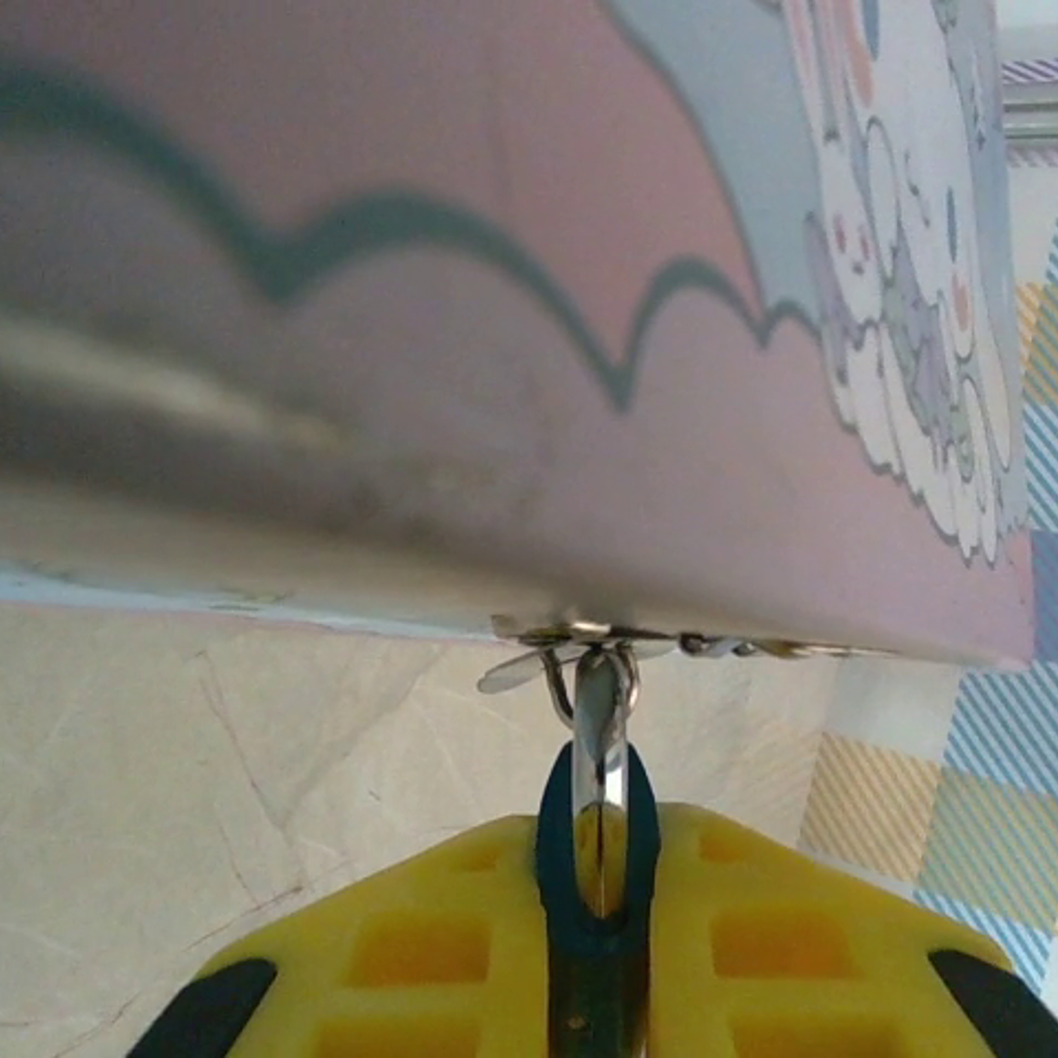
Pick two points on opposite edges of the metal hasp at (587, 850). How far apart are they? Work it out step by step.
Real span ≈ 1.1 cm
Edges: (536, 850), (657, 850)
Span in pixels = 657 - 536 = 121 px
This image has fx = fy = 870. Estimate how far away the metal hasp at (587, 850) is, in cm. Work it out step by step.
Distance = focal length * real span / span in pixels = 870 * 1.1 / 121 = 7.9 cm
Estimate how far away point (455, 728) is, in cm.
20.3
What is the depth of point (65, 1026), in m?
0.128
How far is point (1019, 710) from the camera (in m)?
0.596
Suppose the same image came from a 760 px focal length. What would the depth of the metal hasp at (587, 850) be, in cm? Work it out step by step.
Distance = focal length * real span / span in pixels = 760 * 1.1 / 121 = 6.9 cm
